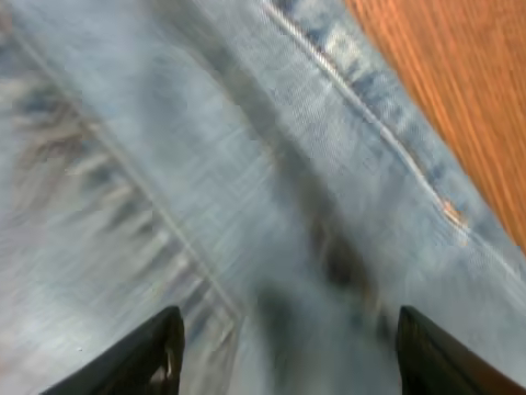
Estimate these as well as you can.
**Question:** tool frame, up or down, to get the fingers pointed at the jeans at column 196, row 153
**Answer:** up

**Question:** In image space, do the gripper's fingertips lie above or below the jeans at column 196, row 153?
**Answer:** below

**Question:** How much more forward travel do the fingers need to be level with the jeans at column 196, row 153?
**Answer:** 4.8 cm

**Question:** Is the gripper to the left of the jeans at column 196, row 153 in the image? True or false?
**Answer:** false

